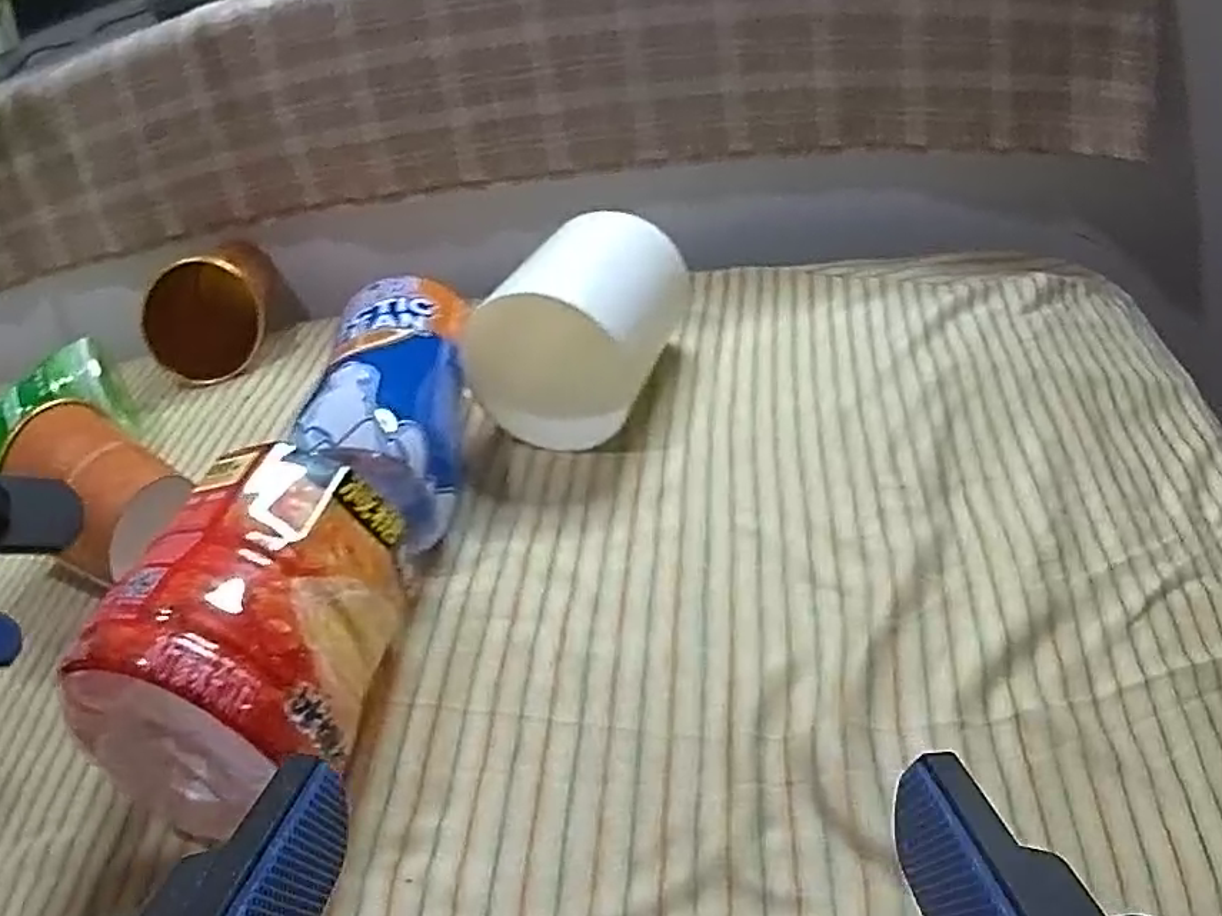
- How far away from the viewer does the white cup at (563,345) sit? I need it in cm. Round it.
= 32
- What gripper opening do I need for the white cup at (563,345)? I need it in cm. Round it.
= 7
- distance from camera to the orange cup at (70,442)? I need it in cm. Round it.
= 30
